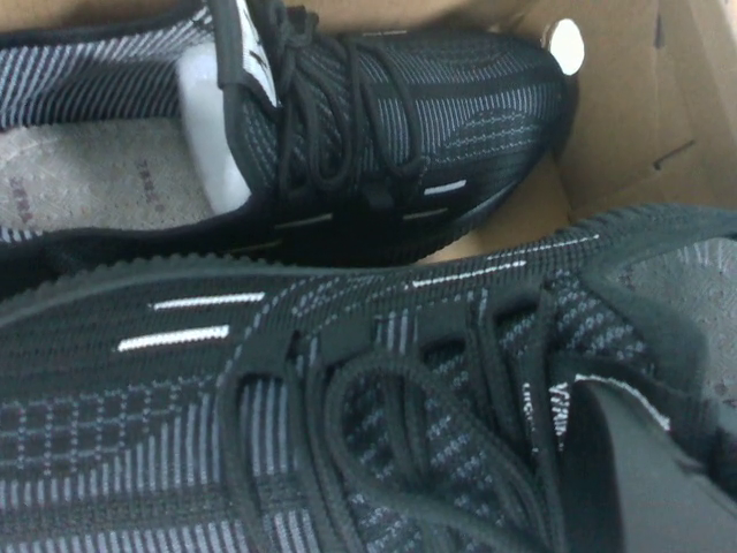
What is the distance between point <556, 142> and point <716, 429>, measured point to point, in m? No need to be exact.
0.25
which one is more distant point <483, 247> or point <471, 159>
point <483, 247>
Point <716, 429> vs point <556, 142>: is the first one farther from the camera?
No.
is the camera less than 0.3 m away from point <298, 123>
Yes.
Quick one: depth of point <221, 61>, in m? No need to be exact.
0.18
